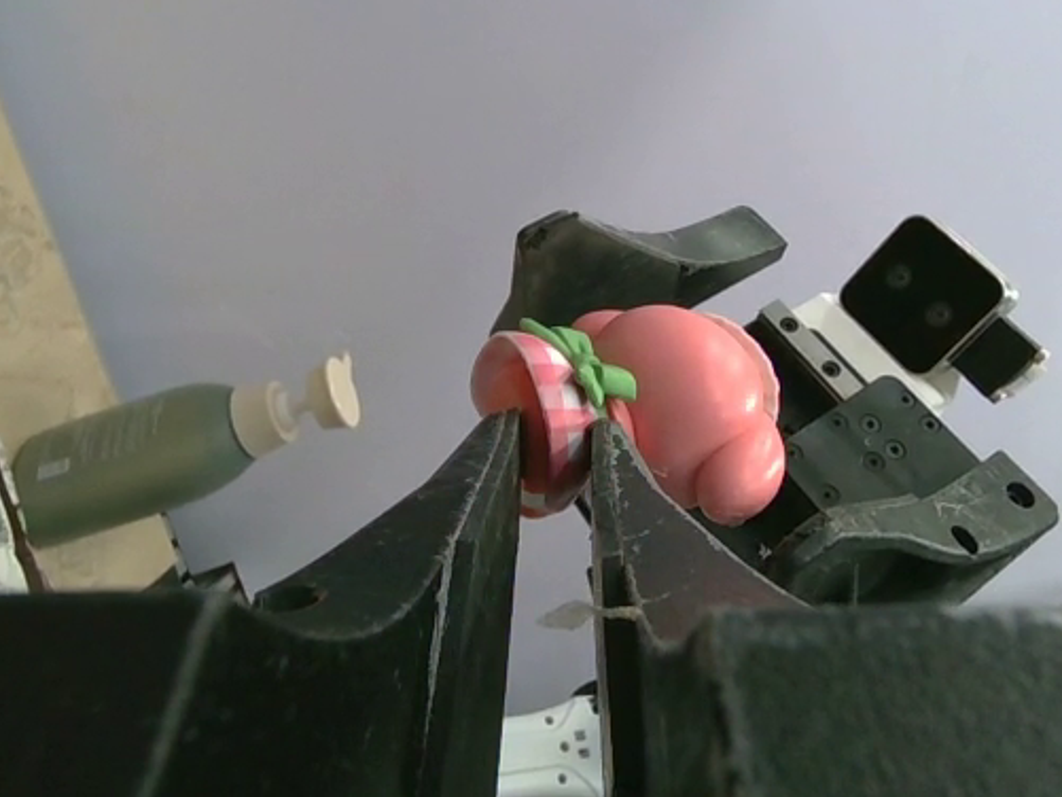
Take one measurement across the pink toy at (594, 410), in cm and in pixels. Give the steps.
True size ~ 6.0 cm
Opposite edges: (474, 405), (775, 418)
Size in pixels = sqrt((775 - 474)**2 + (418 - 405)**2) = 301 px
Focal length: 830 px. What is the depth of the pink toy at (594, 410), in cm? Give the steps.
Depth = focal length * true size / size in pixels = 830 * 6.0 / 301 = 16.5 cm
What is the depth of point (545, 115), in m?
0.691
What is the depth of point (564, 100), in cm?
69.1
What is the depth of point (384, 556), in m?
0.087
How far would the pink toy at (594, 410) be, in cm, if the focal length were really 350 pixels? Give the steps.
Depth = focal length * true size / size in pixels = 350 * 6.0 / 301 = 7.0 cm
